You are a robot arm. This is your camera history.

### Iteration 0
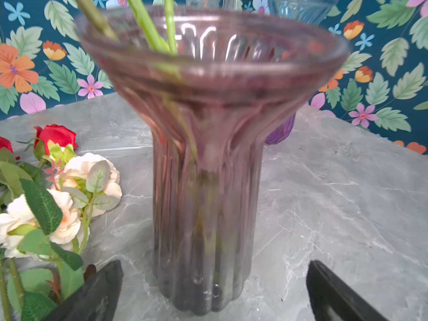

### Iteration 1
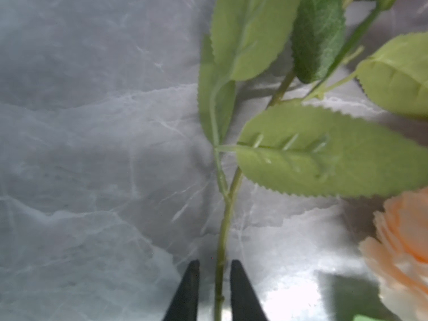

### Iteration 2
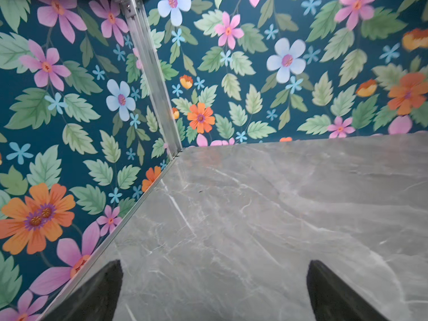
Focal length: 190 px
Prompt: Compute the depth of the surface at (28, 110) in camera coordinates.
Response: 0.291 meters

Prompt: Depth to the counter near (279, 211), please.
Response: 0.299 meters

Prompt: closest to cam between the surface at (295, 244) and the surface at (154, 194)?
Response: the surface at (295, 244)

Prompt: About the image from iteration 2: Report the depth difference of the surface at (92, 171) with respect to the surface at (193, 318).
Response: 0.183 meters

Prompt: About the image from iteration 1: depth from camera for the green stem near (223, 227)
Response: 0.103 meters

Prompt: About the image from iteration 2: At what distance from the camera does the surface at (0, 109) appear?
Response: 0.263 meters

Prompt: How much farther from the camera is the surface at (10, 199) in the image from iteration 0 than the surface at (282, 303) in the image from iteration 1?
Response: 0.124 meters

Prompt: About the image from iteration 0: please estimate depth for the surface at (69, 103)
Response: 0.481 meters

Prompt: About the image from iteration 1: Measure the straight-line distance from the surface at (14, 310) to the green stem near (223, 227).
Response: 0.119 meters

